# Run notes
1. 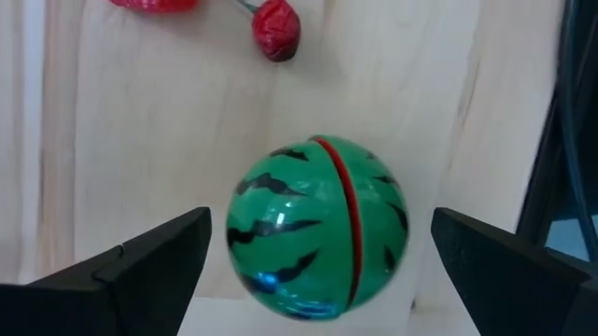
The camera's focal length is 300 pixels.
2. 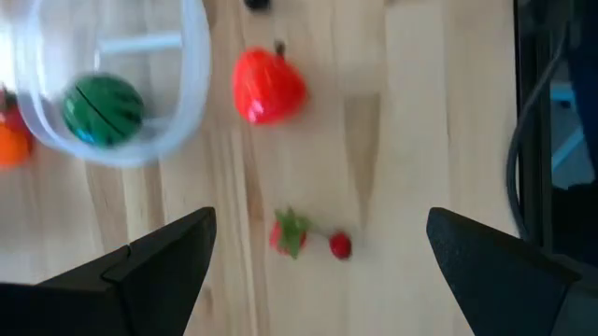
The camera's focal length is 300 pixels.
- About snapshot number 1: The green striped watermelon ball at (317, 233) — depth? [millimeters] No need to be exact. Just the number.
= 80
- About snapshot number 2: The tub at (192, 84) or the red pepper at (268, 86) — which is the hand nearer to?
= red pepper
